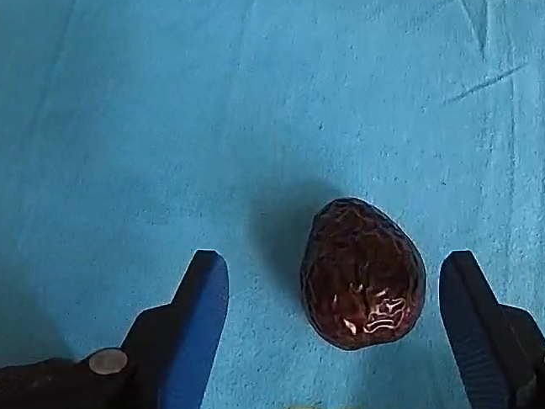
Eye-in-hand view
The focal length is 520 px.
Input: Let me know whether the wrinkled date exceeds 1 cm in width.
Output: yes
